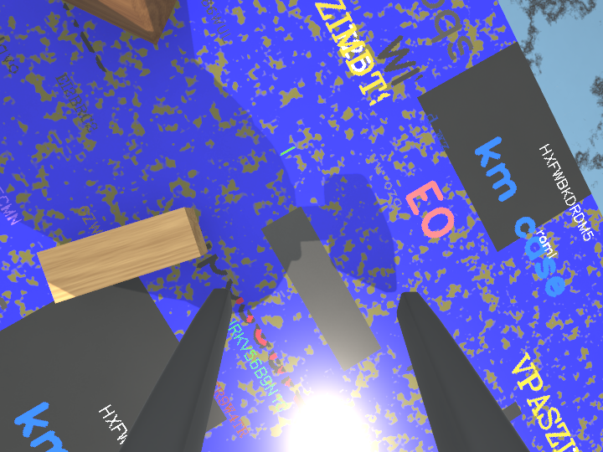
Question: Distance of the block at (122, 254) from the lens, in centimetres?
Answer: About 13.8 cm

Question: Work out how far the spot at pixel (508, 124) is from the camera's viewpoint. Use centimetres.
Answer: About 17.4 cm

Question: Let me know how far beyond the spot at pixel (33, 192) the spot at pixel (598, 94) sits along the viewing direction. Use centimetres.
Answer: About 93.3 cm

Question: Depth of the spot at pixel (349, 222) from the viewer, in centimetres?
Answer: About 16.7 cm

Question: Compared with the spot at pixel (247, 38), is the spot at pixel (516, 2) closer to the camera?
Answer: No

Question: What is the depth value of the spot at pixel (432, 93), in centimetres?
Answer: About 16.9 cm

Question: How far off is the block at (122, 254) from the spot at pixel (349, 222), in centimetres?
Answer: About 10.7 cm

